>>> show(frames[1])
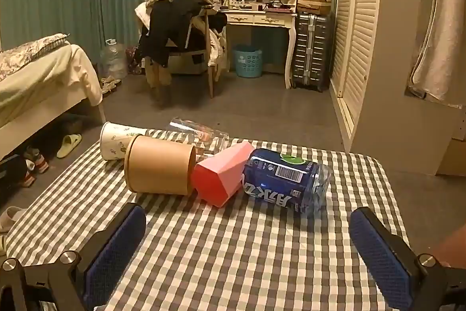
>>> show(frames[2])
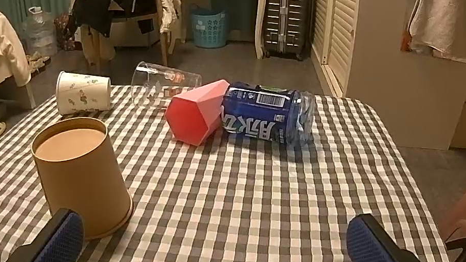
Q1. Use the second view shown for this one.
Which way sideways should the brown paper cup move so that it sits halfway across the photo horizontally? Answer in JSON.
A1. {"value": "right"}

